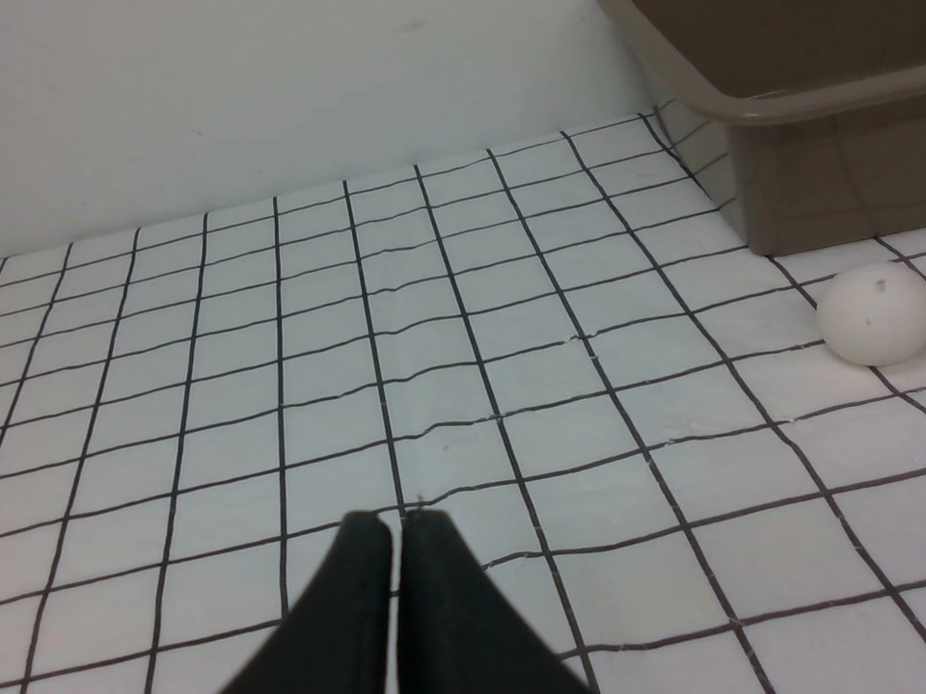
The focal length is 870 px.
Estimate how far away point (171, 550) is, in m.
0.354
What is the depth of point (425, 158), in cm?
58.9
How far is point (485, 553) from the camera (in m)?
0.318
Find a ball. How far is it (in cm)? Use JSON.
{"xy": [876, 305], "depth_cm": 33.0}
